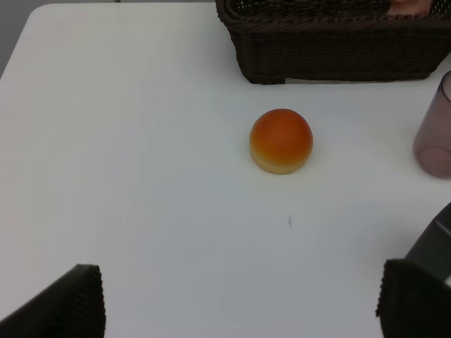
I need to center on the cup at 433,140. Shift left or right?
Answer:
right
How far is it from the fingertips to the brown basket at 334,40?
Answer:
39.2 cm
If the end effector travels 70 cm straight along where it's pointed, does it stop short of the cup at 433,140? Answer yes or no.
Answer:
no
